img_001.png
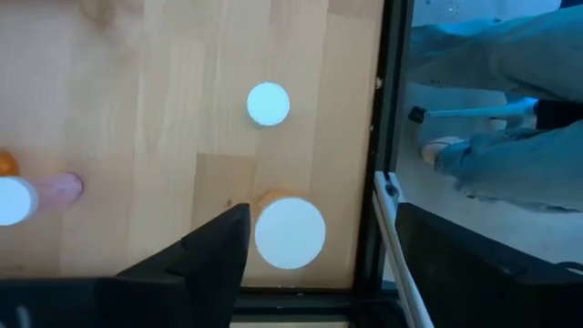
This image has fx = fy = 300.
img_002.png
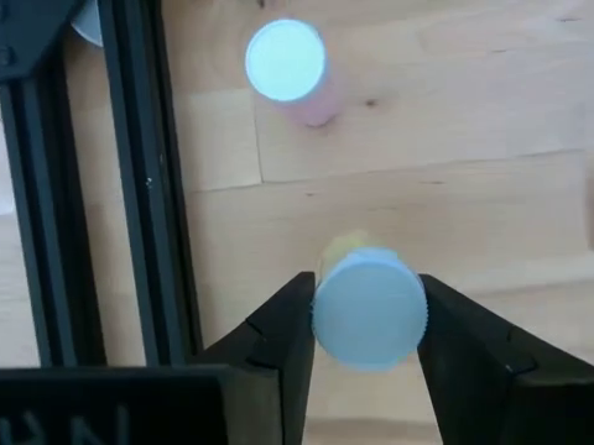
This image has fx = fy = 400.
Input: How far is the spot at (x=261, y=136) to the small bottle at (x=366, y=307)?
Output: Estimated: 12.3 centimetres.
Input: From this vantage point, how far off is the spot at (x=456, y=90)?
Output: Close to 17.3 centimetres.
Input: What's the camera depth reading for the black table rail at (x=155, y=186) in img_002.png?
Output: That's 18.4 centimetres.
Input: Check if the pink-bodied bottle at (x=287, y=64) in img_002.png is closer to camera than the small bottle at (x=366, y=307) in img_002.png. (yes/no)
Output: No
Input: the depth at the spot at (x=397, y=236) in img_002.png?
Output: The spot at (x=397, y=236) in img_002.png sits about 18.2 centimetres away.
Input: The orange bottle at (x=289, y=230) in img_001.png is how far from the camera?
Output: About 18.4 centimetres from the camera.
